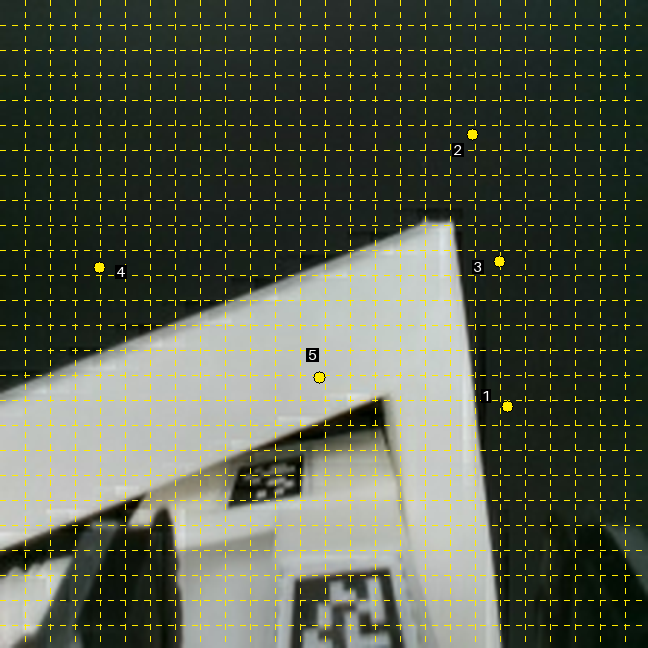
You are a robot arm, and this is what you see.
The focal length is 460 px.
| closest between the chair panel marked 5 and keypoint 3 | chair panel marked 5 |
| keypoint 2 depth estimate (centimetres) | 14.0 |
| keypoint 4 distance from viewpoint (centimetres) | 14.0 |
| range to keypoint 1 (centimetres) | 14.6 |
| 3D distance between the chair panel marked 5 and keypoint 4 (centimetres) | 7.4 |
